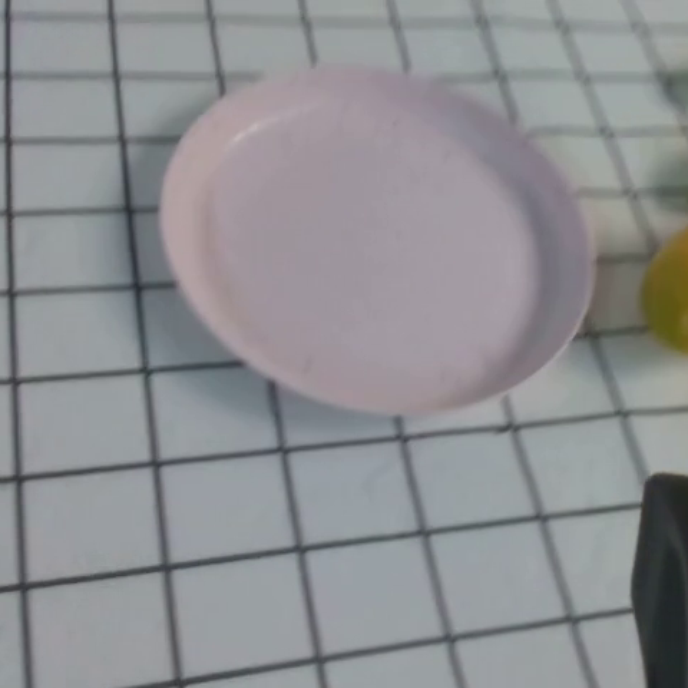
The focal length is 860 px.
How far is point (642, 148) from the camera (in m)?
0.436
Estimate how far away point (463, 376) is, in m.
0.358
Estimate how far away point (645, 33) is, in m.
0.477
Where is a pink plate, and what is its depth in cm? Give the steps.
Location: (373, 245)
Edge pixels: (163, 197), (592, 286)
Span in pixels = sqrt((592 - 163)^2 + (286 - 197)^2) = 438 px
Real span: about 18.6 cm
Distance = focal length * real span / span in pixels = 860 * 18.6 / 438 = 36.5 cm
